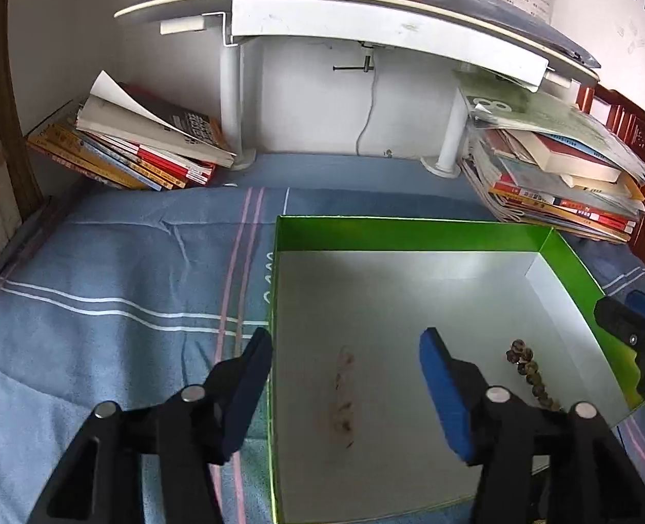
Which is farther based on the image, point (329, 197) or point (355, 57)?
point (355, 57)

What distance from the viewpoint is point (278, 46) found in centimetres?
39.7

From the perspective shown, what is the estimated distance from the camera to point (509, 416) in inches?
2.41

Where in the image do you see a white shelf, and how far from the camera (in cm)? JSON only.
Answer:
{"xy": [345, 14], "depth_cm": 15.8}

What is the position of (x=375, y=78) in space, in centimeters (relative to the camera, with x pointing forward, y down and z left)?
(43.9, -29.3, -8.0)

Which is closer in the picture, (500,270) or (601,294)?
(601,294)

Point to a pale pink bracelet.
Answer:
[345, 396]

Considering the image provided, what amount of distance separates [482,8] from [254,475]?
0.409m

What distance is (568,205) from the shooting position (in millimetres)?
313

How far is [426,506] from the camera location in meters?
0.148

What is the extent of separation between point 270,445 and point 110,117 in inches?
14.31

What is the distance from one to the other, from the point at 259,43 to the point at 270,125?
14.4 cm

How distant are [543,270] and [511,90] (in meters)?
0.241

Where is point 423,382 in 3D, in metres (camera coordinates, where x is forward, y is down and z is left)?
(0.216, 0.091, -0.075)

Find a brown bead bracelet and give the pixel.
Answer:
(530,373)

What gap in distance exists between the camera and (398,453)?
0.579ft

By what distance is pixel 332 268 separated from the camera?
0.268 m

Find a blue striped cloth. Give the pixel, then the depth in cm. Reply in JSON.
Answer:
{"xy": [103, 286], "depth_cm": 25.7}

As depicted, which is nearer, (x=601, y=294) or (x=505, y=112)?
(x=601, y=294)

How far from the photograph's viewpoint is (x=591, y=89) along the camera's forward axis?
40.2 cm

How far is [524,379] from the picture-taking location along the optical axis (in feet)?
0.699

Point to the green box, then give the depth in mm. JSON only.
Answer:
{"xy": [412, 234], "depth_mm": 253}
